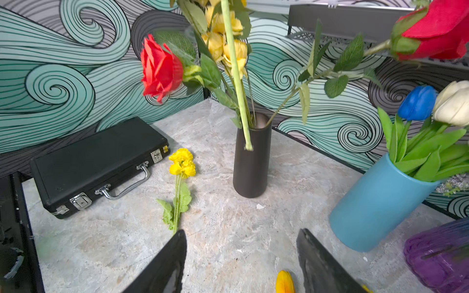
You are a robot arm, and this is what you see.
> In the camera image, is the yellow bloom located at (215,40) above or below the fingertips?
above
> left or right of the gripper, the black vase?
right
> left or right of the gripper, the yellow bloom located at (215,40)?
left
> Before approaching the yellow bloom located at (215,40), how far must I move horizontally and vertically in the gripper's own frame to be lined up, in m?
0.039 metres left and 0.111 metres up
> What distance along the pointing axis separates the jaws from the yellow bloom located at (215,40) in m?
0.241 metres
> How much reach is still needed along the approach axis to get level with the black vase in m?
0.265 metres
